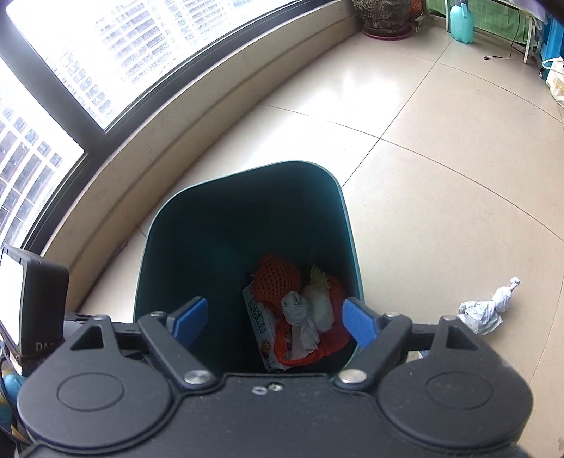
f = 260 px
**Could you tell me how far apart the spot at pixel 464,127 and the spot at pixel 299,127 really are, in inches? Roughly is fine.**
About 20 inches

**How far does the camera sit from the spot at pixel 313,347, in inches? Roughly is fine.**
About 16 inches

**Which sits further from the lens, the spot at pixel 355,373 or the spot at pixel 116,199?**
The spot at pixel 116,199

**At what distance from the camera does the spot at pixel 464,127 appear, in inches? Roughly is fine.**
About 23 inches

**Given 50 inches, is the spot at pixel 443,82 nearer the camera than that?**
Yes

**Estimate how far from the lens the spot at pixel 299,127 is. [inches] Roughly is fine.**
About 30 inches

